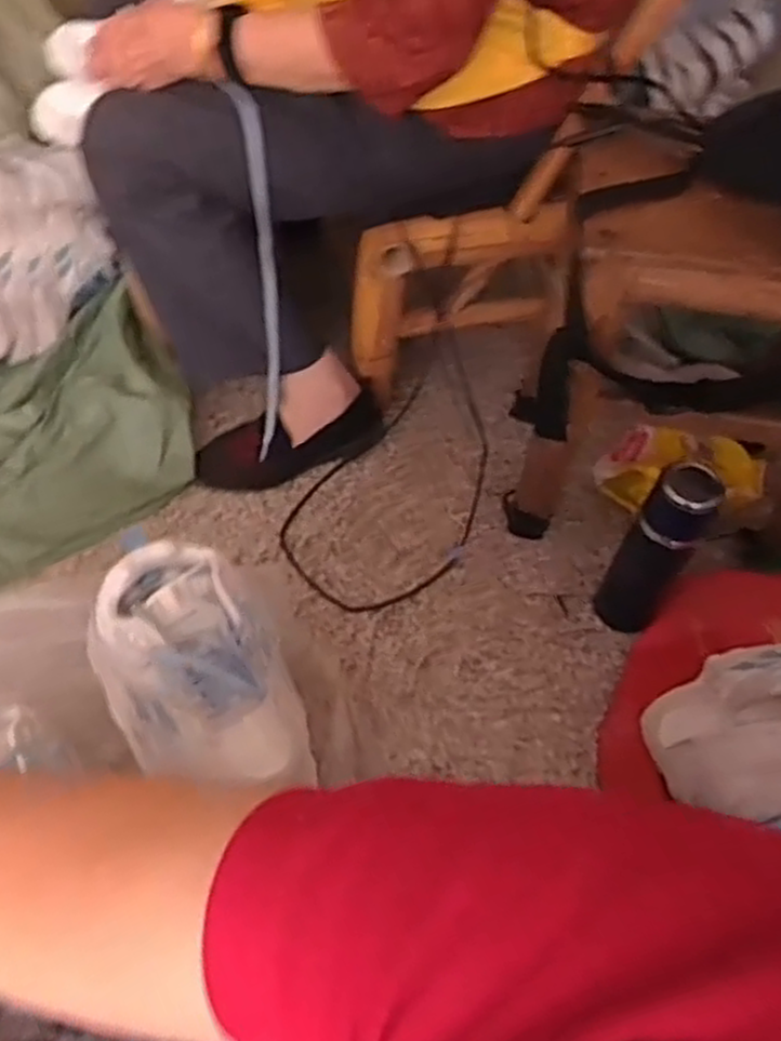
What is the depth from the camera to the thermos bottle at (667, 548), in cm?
87.9
